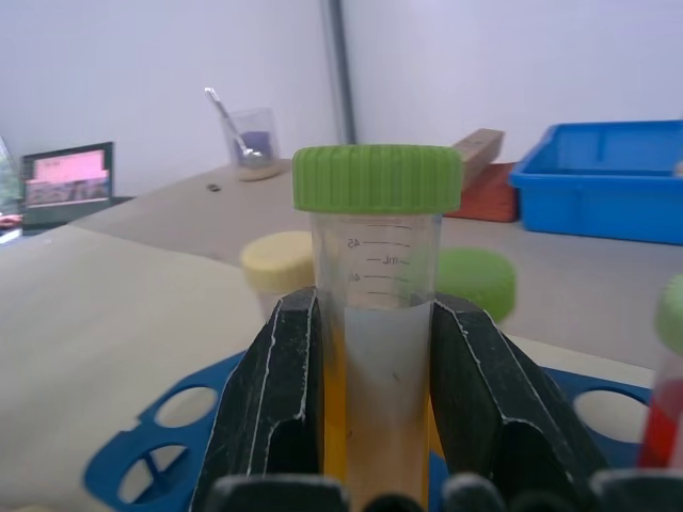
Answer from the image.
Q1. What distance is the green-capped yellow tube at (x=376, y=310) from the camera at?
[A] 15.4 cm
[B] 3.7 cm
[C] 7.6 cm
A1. C

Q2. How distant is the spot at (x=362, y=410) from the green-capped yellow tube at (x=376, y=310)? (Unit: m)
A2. 0.022 m

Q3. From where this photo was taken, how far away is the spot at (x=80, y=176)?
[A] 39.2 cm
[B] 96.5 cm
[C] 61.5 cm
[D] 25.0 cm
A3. B

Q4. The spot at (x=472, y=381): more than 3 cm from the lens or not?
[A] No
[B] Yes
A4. B

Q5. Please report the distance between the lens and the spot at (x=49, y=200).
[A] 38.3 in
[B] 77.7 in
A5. A

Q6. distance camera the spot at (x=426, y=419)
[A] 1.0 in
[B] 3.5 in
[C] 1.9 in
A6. B

